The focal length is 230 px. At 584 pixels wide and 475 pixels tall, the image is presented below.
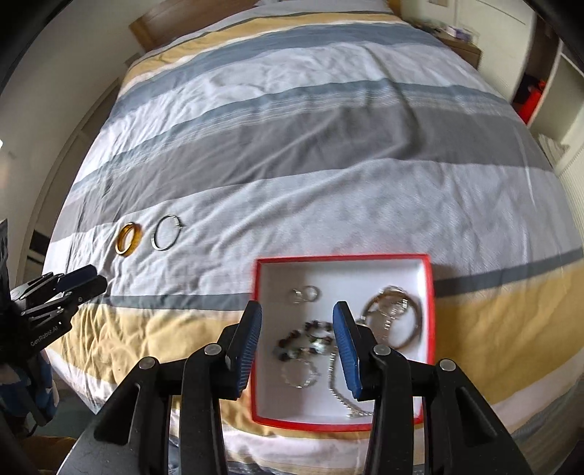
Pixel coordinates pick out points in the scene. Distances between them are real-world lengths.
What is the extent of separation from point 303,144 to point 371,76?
28.3 centimetres

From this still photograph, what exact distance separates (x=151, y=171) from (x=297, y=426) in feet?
1.843

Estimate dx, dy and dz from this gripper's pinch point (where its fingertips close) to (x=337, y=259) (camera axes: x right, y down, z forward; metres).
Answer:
(0.046, -0.024, 0.129)

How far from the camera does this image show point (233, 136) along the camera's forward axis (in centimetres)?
39.9

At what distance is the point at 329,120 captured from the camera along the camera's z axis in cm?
35.7

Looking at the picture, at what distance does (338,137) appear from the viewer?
13.39 inches

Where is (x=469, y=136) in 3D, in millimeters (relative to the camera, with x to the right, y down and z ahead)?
(326, -212, 292)

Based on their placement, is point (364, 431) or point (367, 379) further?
point (364, 431)

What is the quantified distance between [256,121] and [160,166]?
0.241 metres

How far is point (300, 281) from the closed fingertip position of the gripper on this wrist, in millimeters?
154

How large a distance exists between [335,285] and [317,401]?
0.152 m

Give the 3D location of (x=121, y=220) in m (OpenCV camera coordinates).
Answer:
(-0.401, -0.065, 0.397)

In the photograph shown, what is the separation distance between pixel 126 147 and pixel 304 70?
0.588m

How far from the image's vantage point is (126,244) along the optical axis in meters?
0.368

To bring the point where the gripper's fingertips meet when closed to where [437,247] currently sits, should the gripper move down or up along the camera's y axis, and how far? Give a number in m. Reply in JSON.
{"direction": "up", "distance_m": 0.039}

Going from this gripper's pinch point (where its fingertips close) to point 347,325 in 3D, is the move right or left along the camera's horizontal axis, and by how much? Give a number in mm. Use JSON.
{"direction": "right", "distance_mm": 22}

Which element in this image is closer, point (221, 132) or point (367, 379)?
point (367, 379)

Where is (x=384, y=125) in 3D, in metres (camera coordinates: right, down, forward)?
(0.154, -0.217, 0.331)

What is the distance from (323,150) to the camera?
1.107 ft

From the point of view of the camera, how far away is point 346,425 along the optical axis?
19.6cm

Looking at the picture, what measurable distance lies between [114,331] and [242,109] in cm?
54.4

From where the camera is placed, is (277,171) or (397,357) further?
(277,171)

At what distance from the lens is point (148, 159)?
450 millimetres

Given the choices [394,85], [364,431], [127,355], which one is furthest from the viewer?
[394,85]

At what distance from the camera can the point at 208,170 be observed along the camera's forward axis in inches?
14.88

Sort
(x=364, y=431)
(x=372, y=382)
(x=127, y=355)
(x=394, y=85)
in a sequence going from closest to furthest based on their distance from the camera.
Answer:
1. (x=372, y=382)
2. (x=364, y=431)
3. (x=127, y=355)
4. (x=394, y=85)

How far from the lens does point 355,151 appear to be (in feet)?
1.064
